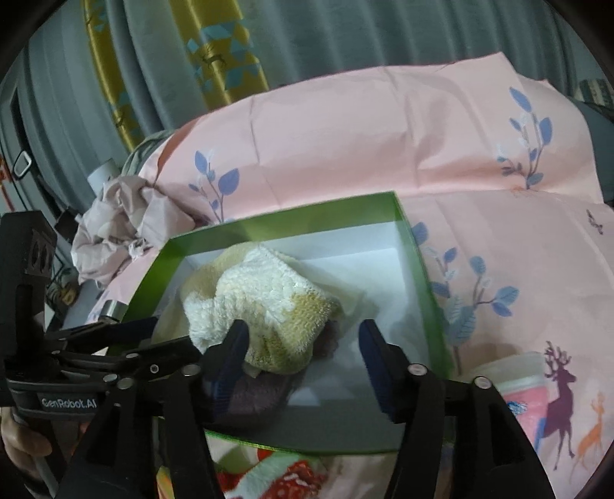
| depth reading for the spot at x=449, y=371 | 8.5 cm |
| depth reading for the spot at x=278, y=334 | 12.2 cm |
| depth reading for the spot at x=269, y=155 | 35.0 cm |
| depth reading for the spot at x=210, y=341 | 11.7 cm |
| depth reading for the spot at x=112, y=188 | 32.6 cm |
| depth reading for the spot at x=253, y=141 | 34.7 cm |
| the spot at x=145, y=118 depth estimate | 61.7 cm |
